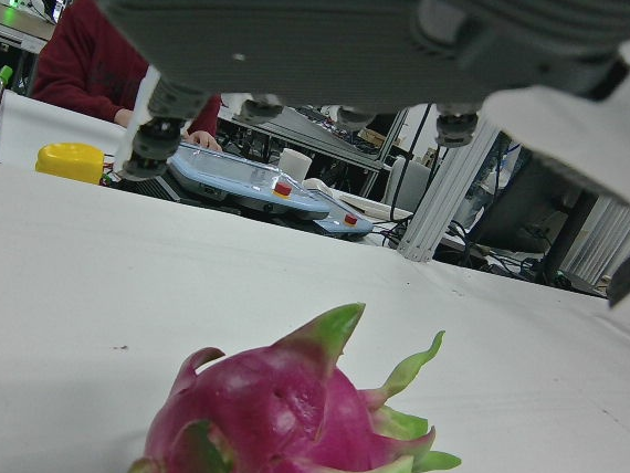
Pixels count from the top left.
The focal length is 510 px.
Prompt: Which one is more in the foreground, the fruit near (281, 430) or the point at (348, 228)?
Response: The fruit near (281, 430).

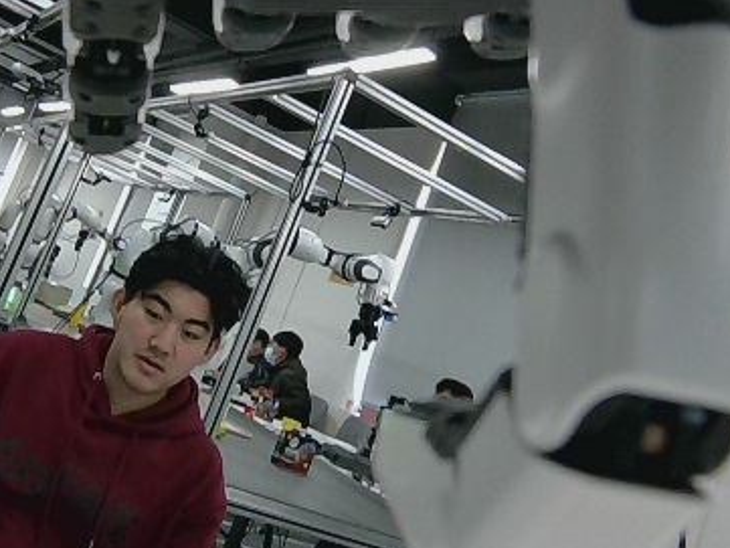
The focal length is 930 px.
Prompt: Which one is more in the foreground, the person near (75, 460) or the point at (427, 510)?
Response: The point at (427, 510).

